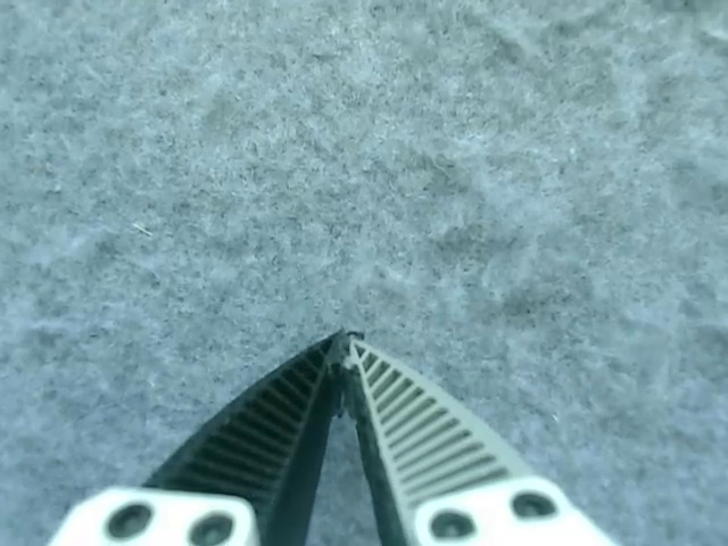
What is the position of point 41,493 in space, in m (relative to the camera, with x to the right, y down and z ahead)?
(-0.083, 0.057, 0.133)

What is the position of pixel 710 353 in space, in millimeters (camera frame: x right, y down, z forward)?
(91, 22, 136)

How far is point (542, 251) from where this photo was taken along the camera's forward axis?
13.9cm

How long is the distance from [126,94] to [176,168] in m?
0.026

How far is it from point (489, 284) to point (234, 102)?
0.087 metres

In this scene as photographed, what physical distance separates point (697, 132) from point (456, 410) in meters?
0.109

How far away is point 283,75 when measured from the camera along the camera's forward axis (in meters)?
0.145

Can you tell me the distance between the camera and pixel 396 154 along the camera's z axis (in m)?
0.142

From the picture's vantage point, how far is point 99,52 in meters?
0.146

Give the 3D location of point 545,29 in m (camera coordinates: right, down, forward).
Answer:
(0.051, -0.069, 0.146)

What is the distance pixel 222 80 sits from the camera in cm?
14.5

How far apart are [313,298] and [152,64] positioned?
81mm

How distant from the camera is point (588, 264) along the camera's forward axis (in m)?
0.138

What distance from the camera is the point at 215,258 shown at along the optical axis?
5.48 inches

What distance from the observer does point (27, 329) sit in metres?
0.137

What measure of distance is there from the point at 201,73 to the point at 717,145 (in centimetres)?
14.5

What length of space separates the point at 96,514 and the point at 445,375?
3.46 inches

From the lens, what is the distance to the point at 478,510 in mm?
70
